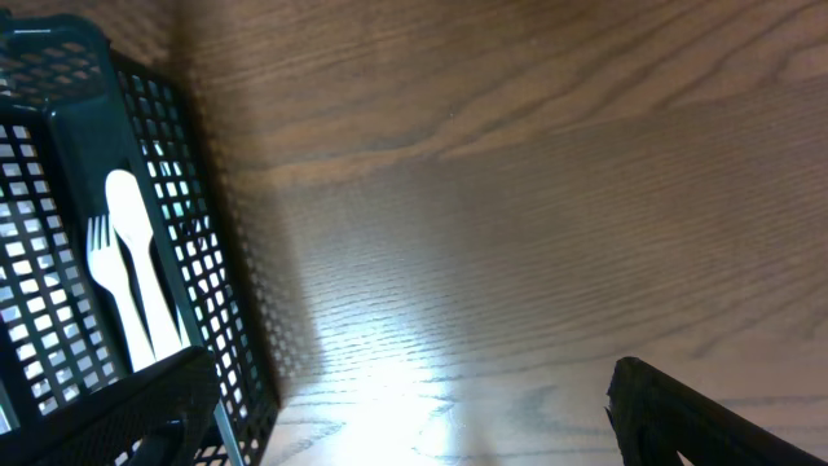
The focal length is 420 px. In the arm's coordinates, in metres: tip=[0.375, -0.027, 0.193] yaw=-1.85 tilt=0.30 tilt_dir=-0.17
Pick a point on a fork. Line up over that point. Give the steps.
Fork: at (105, 260)
Going straight down, the gripper lands at: (421, 241)
Gap right in the image ≈ -0.227 m
Gap up in the image ≈ -0.014 m
Image right, in the arm's axes = (cos(yaw), sin(yaw)) = (cos(-1.85), sin(-1.85)) = (-0.276, -0.961)
Image up, in the arm's axes = (-sin(yaw), cos(yaw)) = (0.961, -0.276)
Move = gap right × image right + gap up × image up = -0.227 × (-0.276, -0.961) + (-0.014) × (0.961, -0.276) = (0.049, 0.222) m
Goal = tip + move = (0.375, -0.027) + (0.049, 0.222) = (0.424, 0.195) m
Length of the move = √(0.049² + 0.222²) = 0.227 m
Already lined up (within 0.02 m)? 0.227 ≥ 0.02, so no
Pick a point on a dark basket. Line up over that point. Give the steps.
Dark basket: at (96, 117)
Going straight down, the gripper lands at: (421, 241)
Gap right in the image ≈ -0.228 m
Gap up in the image ≈ 0.087 m
Image right, in the arm's axes = (cos(yaw), sin(yaw)) = (cos(-1.85), sin(-1.85)) = (-0.276, -0.961)
Image up, in the arm's axes = (-sin(yaw), cos(yaw)) = (0.961, -0.276)
Move = gap right × image right + gap up × image up = -0.228 × (-0.276, -0.961) + 0.087 × (0.961, -0.276) = (0.147, 0.195) m
Goal = tip + move = (0.375, -0.027) + (0.147, 0.195) = (0.522, 0.168) m
Length of the move = √(0.147² + 0.195²) = 0.244 m
Already lined up (within 0.02 m)? 0.244 ≥ 0.02, so no
